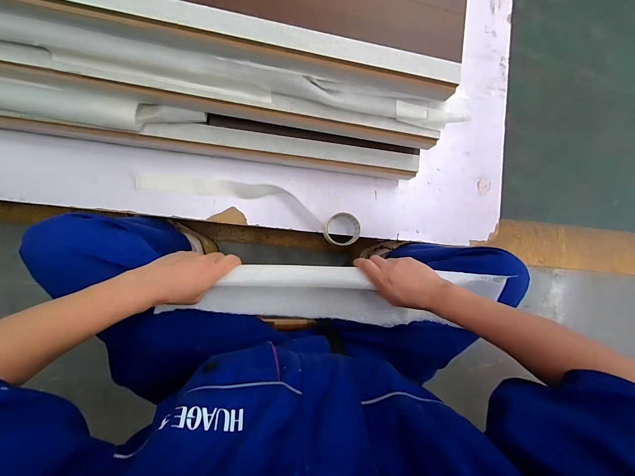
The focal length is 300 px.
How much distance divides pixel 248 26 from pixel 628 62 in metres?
1.55

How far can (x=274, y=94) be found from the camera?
1.870ft

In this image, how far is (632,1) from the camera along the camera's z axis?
46.51 inches

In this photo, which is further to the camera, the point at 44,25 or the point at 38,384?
the point at 38,384

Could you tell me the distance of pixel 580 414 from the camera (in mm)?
264

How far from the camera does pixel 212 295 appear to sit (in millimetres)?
449

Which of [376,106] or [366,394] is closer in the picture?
[366,394]

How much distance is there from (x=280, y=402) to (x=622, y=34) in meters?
1.83

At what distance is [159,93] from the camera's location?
58.4 centimetres

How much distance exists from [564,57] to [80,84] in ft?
5.31

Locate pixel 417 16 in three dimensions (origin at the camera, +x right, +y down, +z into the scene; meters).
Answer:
(0.195, -0.432, 0.578)

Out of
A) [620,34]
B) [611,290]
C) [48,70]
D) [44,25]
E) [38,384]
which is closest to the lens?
[44,25]

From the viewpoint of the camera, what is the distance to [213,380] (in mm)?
276

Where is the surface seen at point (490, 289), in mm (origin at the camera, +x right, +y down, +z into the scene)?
(284, 84, 489)

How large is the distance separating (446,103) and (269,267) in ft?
1.60

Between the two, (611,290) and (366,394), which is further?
(611,290)

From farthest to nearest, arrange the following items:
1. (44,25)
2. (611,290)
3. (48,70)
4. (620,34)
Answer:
(620,34) → (611,290) → (48,70) → (44,25)

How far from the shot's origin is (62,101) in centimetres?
60.8

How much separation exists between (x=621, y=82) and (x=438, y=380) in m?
1.37

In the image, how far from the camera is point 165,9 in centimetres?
47.2

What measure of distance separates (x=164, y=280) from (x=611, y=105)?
165.6 centimetres

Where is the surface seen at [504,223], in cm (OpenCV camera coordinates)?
(65.3, -5.2, 104.4)

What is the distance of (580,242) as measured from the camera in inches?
40.89
